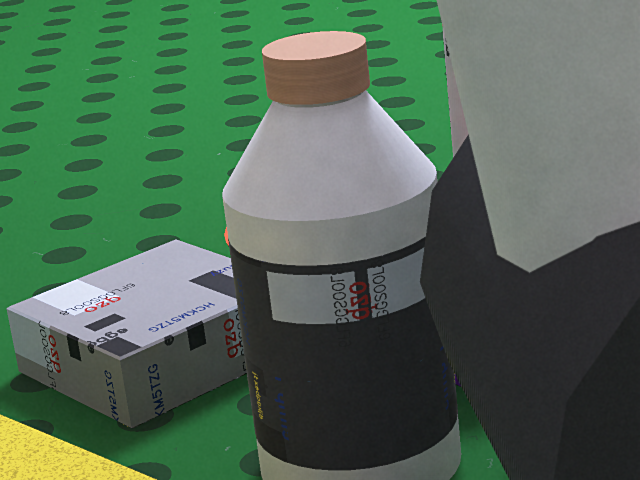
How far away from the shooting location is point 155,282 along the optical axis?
0.599m

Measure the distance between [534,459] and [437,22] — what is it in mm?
762

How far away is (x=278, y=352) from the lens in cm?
47.3

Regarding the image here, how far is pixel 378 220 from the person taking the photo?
45.4 cm

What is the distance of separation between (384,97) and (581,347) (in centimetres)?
62.1

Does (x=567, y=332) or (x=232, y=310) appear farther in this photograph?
(x=232, y=310)

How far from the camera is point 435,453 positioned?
1.605ft

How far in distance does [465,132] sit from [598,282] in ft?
1.321

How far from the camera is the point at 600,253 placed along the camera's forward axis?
0.277 m

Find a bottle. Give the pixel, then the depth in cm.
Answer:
[337,278], 45.7 cm

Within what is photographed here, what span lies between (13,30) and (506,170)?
34.75 inches

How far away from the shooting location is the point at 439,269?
35.1cm

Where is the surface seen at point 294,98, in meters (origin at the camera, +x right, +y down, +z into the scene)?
(-0.007, -0.040, 0.457)

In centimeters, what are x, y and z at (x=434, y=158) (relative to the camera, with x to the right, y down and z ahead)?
(5.5, -3.9, 77.8)

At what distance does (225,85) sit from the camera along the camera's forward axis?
0.938 metres

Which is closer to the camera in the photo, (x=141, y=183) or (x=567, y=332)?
(x=567, y=332)

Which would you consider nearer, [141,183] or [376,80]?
[141,183]

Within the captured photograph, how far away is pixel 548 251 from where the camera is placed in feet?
0.956
